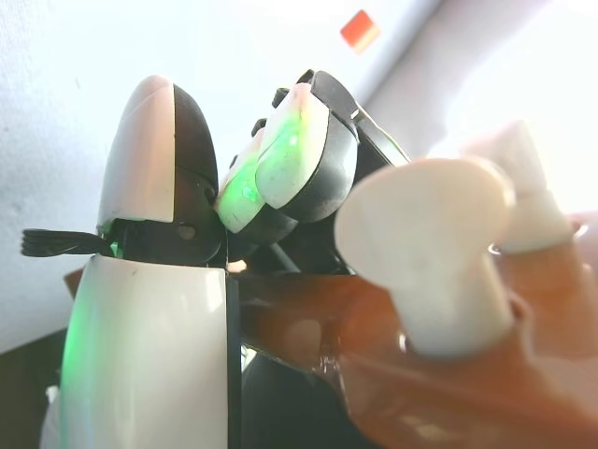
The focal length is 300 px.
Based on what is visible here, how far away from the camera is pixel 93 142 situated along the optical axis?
237 millimetres

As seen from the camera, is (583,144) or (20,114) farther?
(583,144)

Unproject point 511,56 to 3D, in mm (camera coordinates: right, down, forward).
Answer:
(177, -160, 271)

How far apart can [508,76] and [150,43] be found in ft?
0.986

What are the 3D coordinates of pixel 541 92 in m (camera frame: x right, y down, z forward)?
(0.204, -0.128, 0.271)

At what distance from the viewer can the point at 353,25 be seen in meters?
0.263

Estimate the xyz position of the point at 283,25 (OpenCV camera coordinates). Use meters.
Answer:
(-0.025, -0.160, 0.233)

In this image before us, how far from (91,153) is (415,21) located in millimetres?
326

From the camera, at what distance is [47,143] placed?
0.216 metres

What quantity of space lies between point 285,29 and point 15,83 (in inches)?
7.13

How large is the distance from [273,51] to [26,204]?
248mm

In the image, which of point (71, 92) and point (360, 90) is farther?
point (360, 90)

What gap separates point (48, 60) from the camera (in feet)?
0.561

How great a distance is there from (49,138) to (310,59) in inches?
8.57

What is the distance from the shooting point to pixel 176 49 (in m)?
0.206

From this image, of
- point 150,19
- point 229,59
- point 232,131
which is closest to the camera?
point 150,19

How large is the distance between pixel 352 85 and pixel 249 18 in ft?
0.535

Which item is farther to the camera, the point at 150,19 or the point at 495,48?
the point at 495,48

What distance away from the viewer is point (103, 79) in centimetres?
19.8

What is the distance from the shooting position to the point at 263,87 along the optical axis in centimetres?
27.8

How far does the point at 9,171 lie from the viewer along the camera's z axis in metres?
0.219

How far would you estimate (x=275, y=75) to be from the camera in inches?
10.78

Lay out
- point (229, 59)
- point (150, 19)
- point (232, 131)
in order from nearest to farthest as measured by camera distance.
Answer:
point (150, 19) < point (229, 59) < point (232, 131)
